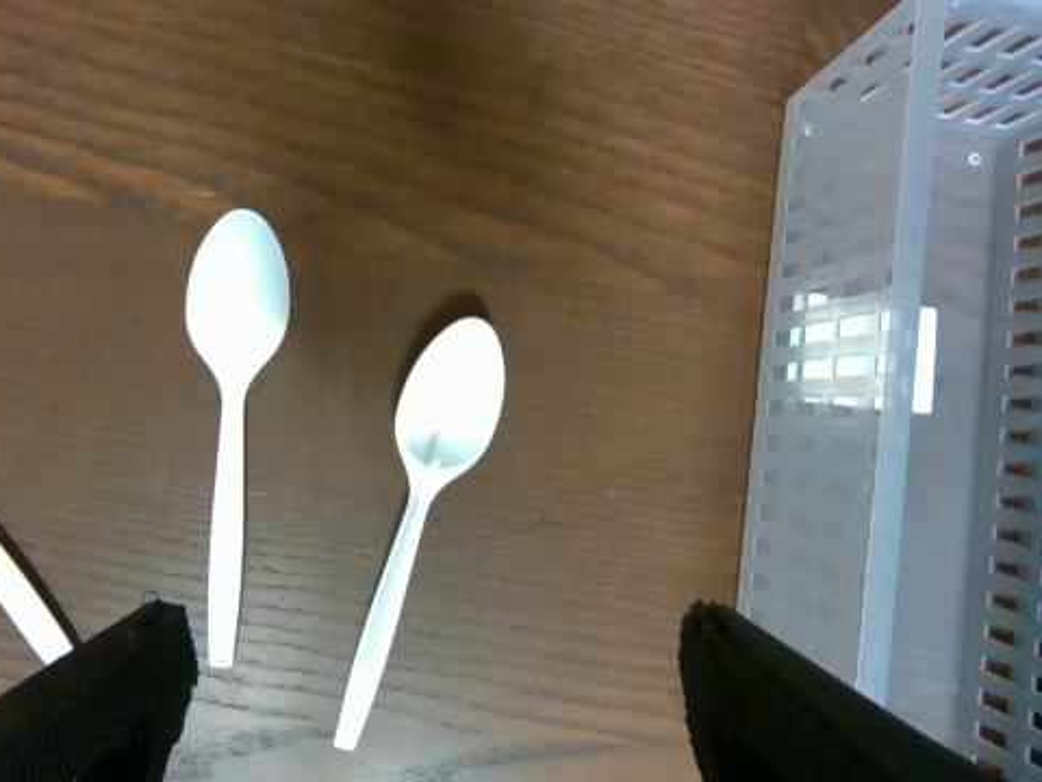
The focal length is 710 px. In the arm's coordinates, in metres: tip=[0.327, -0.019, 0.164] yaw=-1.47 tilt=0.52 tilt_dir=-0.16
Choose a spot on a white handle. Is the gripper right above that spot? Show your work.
White handle: at (1, 572)
Where the gripper would land: (357, 502)
Error right in the image ≈ -0.127 m
Error up in the image ≈ -0.024 m
Image right, in the arm's axes = (cos(yaw), sin(yaw)) = (cos(-1.47), sin(-1.47)) = (0.101, -0.995)
Image up, in the arm's axes = (-sin(yaw), cos(yaw)) = (0.995, 0.101)
Move = error right · image right + error up · image up = -0.127 · (0.101, -0.995) + (-0.024) · (0.995, 0.101) = (-0.037, 0.124) m
New position = tip + move = (0.327, -0.019) + (-0.037, 0.124) = (0.290, 0.105) m
Length of the move = √((-0.037)² + 0.124²) = 0.129 m
Lined up (within 0.02 m)? 0.129 ≥ 0.02, so no
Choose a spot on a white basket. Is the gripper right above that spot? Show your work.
White basket: at (932, 541)
Where the gripper would land: (357, 502)
Error right in the image ≈ 0.245 m
Error up in the image ≈ -0.018 m
Image right, in the arm's axes = (cos(yaw), sin(yaw)) = (cos(-1.47), sin(-1.47)) = (0.101, -0.995)
Image up, in the arm's axes = (-sin(yaw), cos(yaw)) = (0.995, 0.101)
Move = error right · image right + error up · image up = 0.245 · (0.101, -0.995) + (-0.018) · (0.995, 0.101) = (0.007, -0.246) m
New position = tip + move = (0.327, -0.019) + (0.007, -0.246) = (0.334, -0.265) m
Length of the move = √(0.007² + (-0.246)²) = 0.246 m
Lined up (within 0.02 m)? 0.246 ≥ 0.02, so no
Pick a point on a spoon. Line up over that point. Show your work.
Spoon: at (454, 387)
Where the gripper would land: (357, 502)
Error right in the image ≈ 0.035 m
Error up in the image ≈ 0.044 m
Image right, in the arm's axes = (cos(yaw), sin(yaw)) = (cos(-1.47), sin(-1.47)) = (0.101, -0.995)
Image up, in the arm's axes = (-sin(yaw), cos(yaw)) = (0.995, 0.101)
Move = error right · image right + error up · image up = 0.035 · (0.101, -0.995) + 0.044 · (0.995, 0.101) = (0.047, -0.030) m
New position = tip + move = (0.327, -0.019) + (0.047, -0.030) = (0.374, -0.049) m
Length of the move = √(0.047² + (-0.030)²) = 0.056 m
Lined up before moving (within 0.02 m)? 0.056 ≥ 0.02, so no
